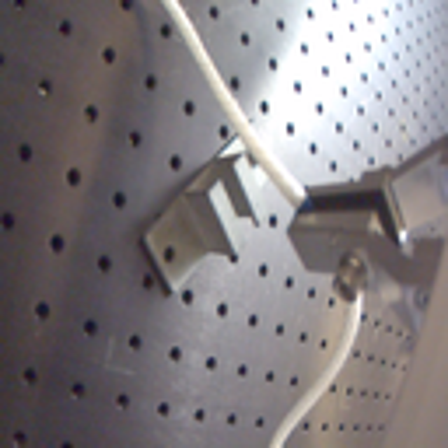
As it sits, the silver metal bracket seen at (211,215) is 29mm tall.
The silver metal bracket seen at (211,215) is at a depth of 180mm.
